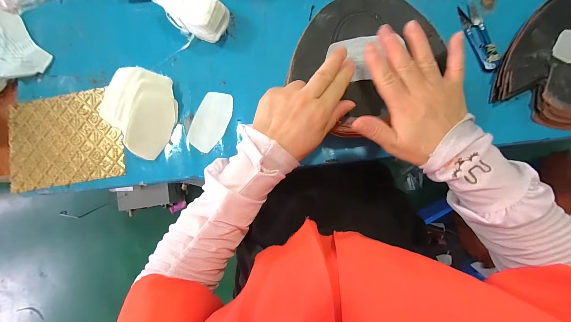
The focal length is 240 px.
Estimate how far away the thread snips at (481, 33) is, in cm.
35.1
